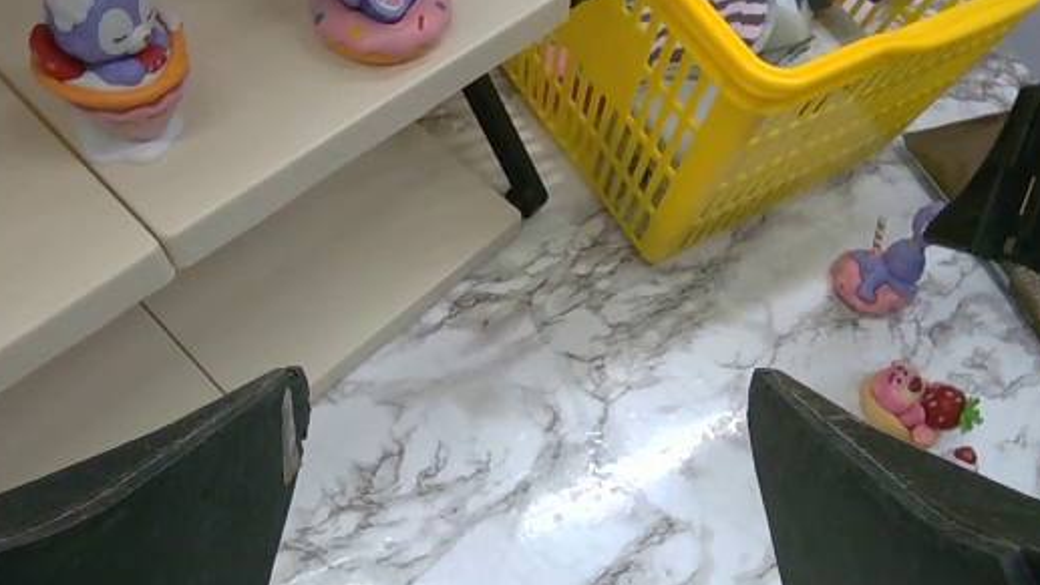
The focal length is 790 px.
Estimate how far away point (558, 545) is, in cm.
48.7
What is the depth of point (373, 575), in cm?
46.1
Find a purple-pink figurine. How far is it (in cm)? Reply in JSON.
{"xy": [381, 7], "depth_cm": 32.5}
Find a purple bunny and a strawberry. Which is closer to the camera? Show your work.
Purple bunny: at (99, 3), depth ≈ 24.7 cm
Strawberry: at (948, 411), depth ≈ 52.4 cm
Comparison: 24.7 < 52.4
Answer: purple bunny
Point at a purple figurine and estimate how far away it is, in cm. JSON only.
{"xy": [878, 280], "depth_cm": 58.2}
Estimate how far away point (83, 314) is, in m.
0.276
